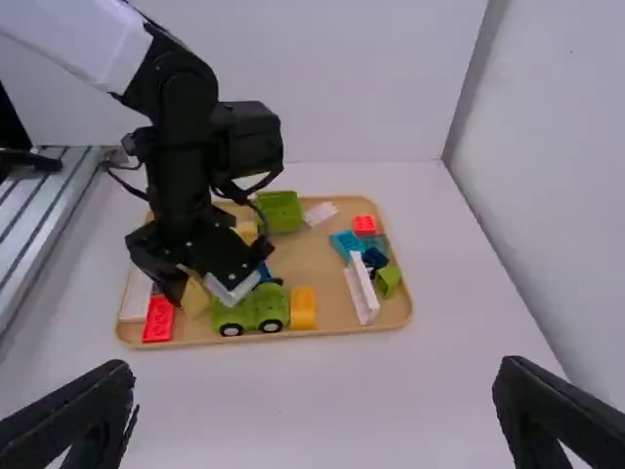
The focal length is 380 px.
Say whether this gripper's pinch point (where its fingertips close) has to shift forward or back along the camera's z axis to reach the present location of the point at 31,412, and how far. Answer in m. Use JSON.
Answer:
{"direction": "back", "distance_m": 0.029}

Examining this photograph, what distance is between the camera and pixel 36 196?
1.965 feet

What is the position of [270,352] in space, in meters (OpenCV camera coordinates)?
(-0.052, 0.138, 0.466)

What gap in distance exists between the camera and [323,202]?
671 millimetres

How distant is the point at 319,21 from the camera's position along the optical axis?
1.961 ft

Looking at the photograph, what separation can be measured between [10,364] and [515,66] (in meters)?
0.794

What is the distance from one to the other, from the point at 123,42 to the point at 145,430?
36.2cm

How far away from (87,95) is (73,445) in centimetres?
72.0

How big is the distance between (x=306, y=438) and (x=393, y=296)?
0.220 m

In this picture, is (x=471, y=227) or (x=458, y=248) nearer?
(x=458, y=248)

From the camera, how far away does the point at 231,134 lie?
0.345 metres

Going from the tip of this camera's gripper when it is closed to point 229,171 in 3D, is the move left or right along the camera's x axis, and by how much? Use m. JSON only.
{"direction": "left", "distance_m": 0.082}

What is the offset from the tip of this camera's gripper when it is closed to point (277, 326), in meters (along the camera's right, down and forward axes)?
(-0.045, 0.073, 0.379)

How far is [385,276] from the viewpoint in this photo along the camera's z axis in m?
0.519

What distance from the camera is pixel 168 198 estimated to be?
13.80 inches

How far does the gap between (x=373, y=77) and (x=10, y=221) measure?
0.615 meters

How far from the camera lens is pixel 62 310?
19.38 inches

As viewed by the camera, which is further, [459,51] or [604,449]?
[459,51]

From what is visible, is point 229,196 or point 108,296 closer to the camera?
point 229,196

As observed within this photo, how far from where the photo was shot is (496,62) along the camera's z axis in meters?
0.635

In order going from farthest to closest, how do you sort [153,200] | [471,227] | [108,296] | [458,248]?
1. [471,227]
2. [458,248]
3. [108,296]
4. [153,200]

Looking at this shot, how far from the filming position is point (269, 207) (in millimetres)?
605

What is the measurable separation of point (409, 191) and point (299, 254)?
0.269 m

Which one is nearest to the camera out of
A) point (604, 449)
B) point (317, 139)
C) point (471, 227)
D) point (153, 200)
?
point (604, 449)

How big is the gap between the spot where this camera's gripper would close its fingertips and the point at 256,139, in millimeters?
305

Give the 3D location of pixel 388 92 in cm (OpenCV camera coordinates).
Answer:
(13.4, -26.4, 68.8)

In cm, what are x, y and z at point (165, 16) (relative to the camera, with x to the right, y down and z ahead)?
(-22.3, -33.6, 57.2)
